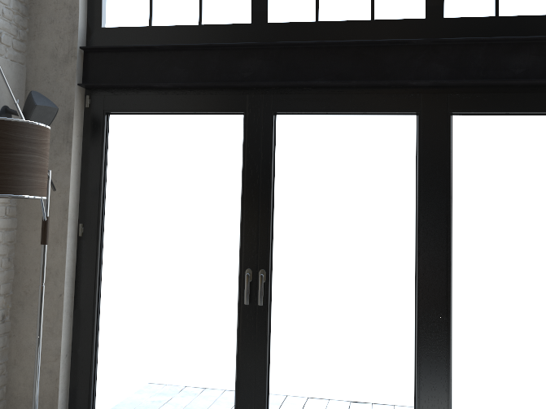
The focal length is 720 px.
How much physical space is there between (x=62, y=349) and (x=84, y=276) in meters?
0.45

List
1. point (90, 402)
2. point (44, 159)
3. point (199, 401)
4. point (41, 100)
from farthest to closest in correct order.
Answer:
point (199, 401)
point (90, 402)
point (41, 100)
point (44, 159)

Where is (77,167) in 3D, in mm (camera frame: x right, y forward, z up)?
(-1215, 4408, 232)

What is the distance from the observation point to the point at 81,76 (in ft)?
14.5

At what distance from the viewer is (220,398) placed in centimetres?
654

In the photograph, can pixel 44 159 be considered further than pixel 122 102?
No

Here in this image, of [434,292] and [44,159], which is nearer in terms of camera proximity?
[44,159]

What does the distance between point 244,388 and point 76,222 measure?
1422 mm

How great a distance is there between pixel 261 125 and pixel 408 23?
103 centimetres

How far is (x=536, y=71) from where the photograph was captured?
399 cm

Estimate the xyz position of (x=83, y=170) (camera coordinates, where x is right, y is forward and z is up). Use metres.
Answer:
(-1.19, 4.45, 0.21)

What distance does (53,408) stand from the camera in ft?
14.1

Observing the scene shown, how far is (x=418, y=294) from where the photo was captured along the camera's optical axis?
4.11 m

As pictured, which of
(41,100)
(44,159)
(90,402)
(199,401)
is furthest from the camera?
(199,401)

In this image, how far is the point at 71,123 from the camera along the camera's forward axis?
4.32 meters

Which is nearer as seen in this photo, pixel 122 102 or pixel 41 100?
pixel 41 100

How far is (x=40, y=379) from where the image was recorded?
431 centimetres

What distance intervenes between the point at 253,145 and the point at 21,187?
198cm

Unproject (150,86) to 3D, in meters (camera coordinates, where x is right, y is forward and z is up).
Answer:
(-0.75, 4.34, 0.72)

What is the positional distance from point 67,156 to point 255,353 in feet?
5.32

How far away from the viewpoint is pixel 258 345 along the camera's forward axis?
4.24 m

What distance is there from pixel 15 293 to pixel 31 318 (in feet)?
0.59

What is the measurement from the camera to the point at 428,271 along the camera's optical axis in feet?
13.5
